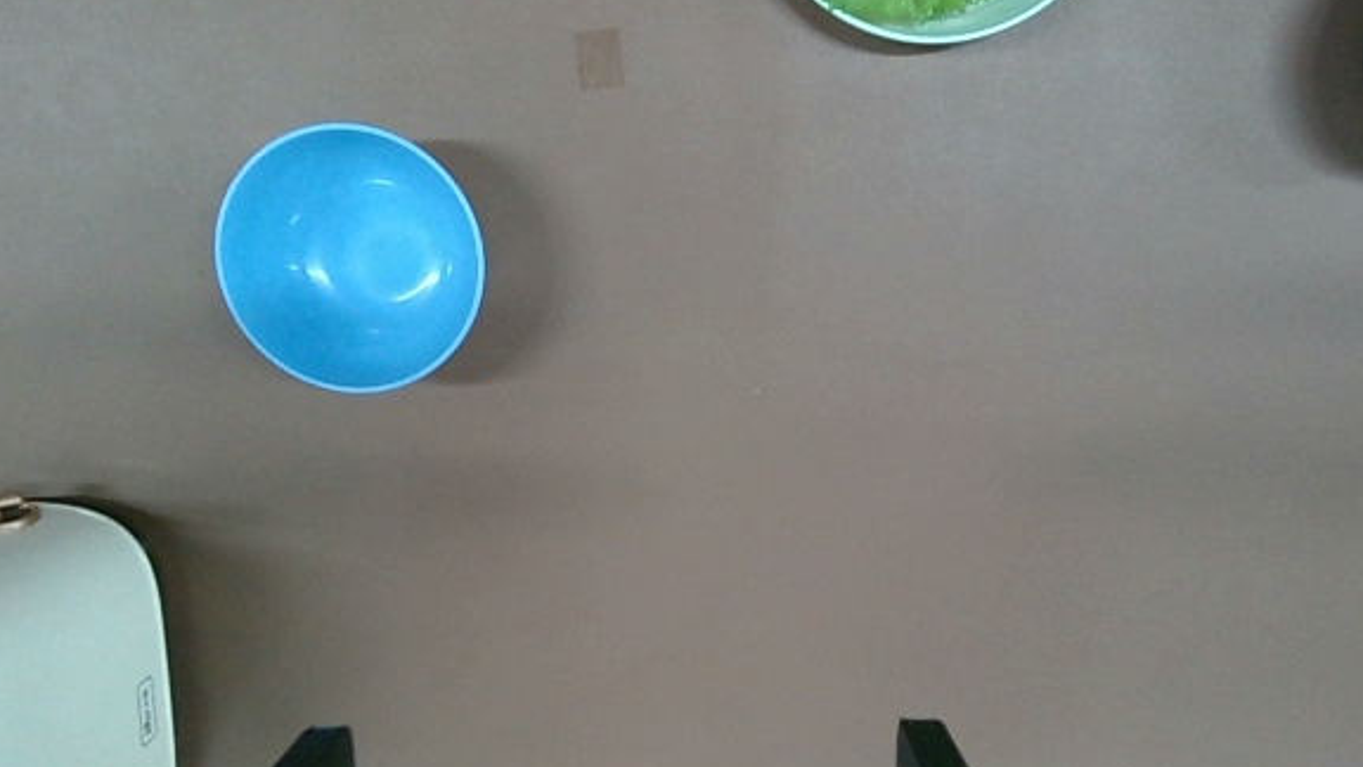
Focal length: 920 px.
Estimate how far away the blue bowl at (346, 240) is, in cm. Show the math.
True size ≈ 13.4 cm
Edges: (350, 124), (350, 391)
Size in pixels = 391 - 124 = 267 px
Distance = focal length × true size / size in pixels = 920 × 13.4 / 267 = 46.2 cm
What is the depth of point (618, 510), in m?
0.547
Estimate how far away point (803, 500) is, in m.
0.546
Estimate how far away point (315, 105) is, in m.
0.493
